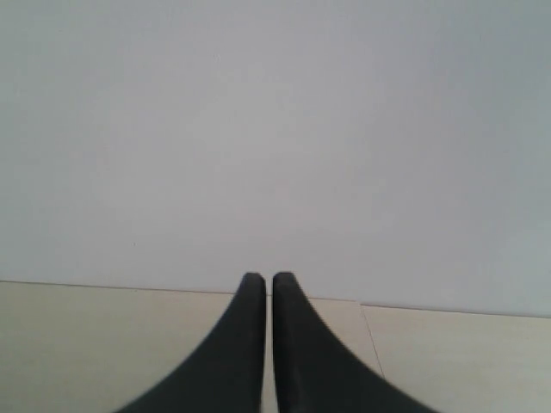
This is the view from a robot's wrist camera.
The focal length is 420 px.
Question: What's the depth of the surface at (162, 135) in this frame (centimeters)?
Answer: 49.9

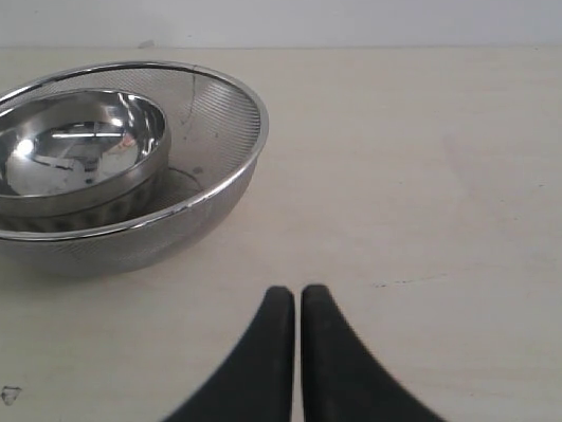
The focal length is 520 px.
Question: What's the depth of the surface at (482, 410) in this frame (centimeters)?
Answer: 26.0

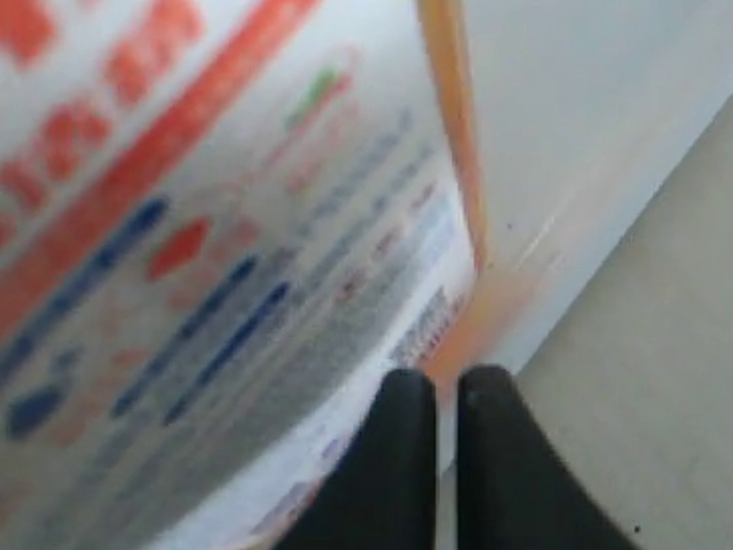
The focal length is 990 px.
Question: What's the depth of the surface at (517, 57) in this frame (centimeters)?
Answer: 21.5

